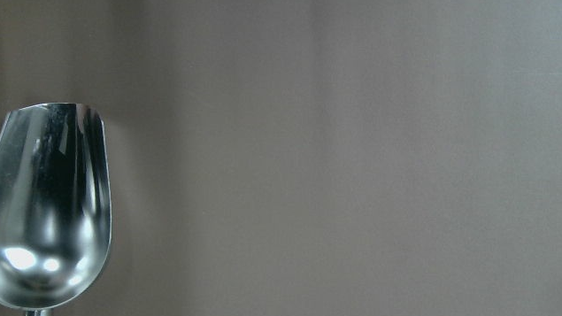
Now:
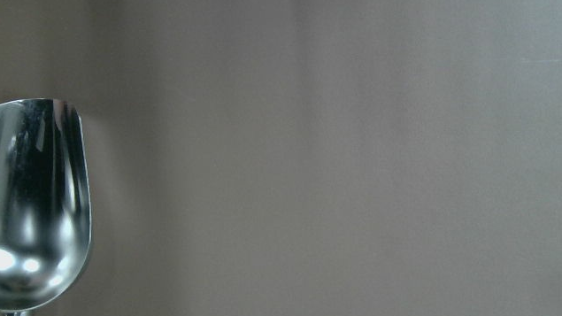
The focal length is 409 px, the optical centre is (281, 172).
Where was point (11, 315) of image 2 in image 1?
[31, 313]
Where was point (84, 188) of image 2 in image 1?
[105, 190]
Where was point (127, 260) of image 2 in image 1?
[143, 262]
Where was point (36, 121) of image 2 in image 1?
[59, 125]
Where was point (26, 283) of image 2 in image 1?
[46, 282]
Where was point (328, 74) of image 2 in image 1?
[344, 83]
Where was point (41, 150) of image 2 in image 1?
[63, 152]
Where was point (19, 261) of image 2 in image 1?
[40, 261]
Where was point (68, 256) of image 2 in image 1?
[87, 256]
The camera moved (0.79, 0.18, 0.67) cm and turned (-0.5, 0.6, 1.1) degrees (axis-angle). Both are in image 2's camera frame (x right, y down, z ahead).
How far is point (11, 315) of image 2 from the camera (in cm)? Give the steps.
Match in image 1: (31, 313)
Lens distortion: small
With the camera's turn undone = (31, 313) rotated by (0.5, -0.6, -1.1) degrees = (29, 315)
Parallax in x = 29 - 11 = 18 px
Pixels from centre = 29 - 281 = -252 px
Depth = (focal length * move right - pixels from centre * move ahead) / parallax = (409 * 0.79 - (-252) * 0.67) / 18 = (323.11 - (-168.84)) / 18 = 491.95 / 18 = 27.3 cm
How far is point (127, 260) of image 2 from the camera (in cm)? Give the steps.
Match in image 1: (143, 262)
Lens distortion: small
With the camera's turn undone = (143, 262) rotated by (0.5, -0.6, -1.1) degrees = (140, 261)
Parallax in x = 140 - 127 = 13 px
Pixels from centre = 140 - 281 = -141 px
Depth = (focal length * move right - pixels from centre * move ahead) / parallax = (409 * 0.79 - (-141) * 0.67) / 13 = (323.11 - (-94.47)) / 13 = 417.58 / 13 = 32.1 cm
